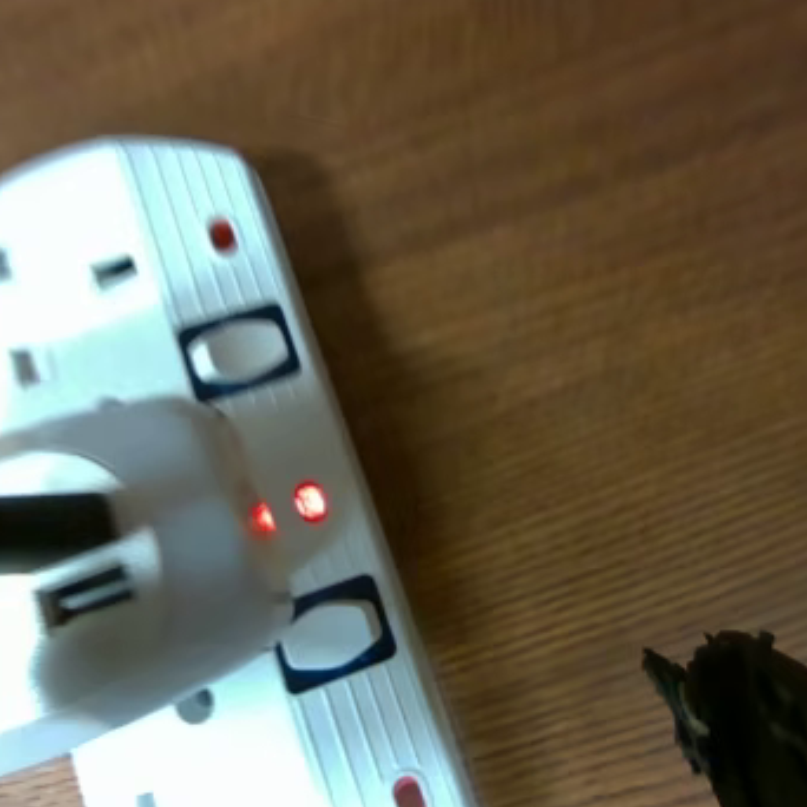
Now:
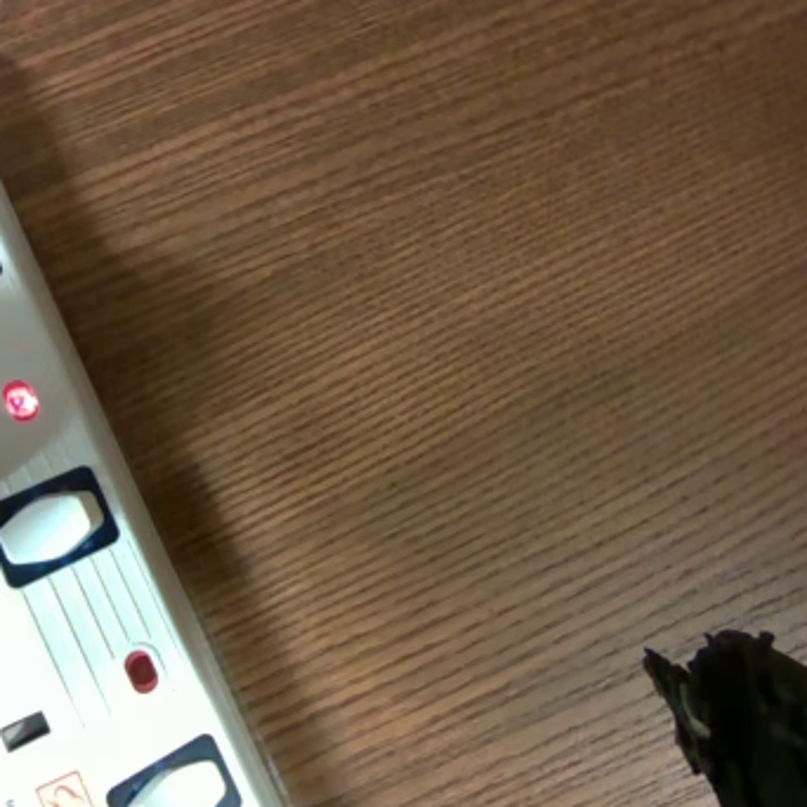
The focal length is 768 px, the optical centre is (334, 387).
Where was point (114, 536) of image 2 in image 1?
[391, 651]
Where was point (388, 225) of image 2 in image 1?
[693, 341]
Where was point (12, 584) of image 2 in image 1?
[291, 689]
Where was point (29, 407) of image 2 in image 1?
[317, 508]
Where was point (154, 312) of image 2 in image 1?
[435, 415]
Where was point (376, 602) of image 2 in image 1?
[656, 758]
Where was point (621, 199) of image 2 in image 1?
out of view
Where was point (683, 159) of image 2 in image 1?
out of view
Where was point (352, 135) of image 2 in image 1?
[658, 244]
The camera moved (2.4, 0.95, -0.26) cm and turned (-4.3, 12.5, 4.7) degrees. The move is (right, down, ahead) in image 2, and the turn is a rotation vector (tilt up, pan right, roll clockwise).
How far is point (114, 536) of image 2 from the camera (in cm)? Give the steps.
In image 1: (391, 651)
Lens distortion: small
Without the rotation = (391, 651) rotated by (4.3, -12.5, -4.7) degrees = (242, 590)
Disparity in x = 242 - 114 = 128 px
Pixels from centre = 242 - 334 = -92 px
Depth = (focal length * move right - pixels from centre * move ahead) / disparity = (768 * 2.4 - (-92) * (-0.26)) / 128 = (1843.2 - 23.92) / 128 = 1819.28 / 128 = 14.2 cm
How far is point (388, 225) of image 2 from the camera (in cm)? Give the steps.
In image 1: (693, 341)
Lens distortion: small
Without the rotation = (693, 341) rotated by (4.3, -12.5, -4.7) degrees = (500, 267)
Disparity in x = 500 - 388 = 112 px
Pixels from centre = 500 - 334 = 166 px
Depth = (focal length * move right - pixels from centre * move ahead) / disparity = (768 * 2.4 - 166 * (-0.26)) / 112 = (1843.2 - (-43.16)) / 112 = 1886.36 / 112 = 16.8 cm
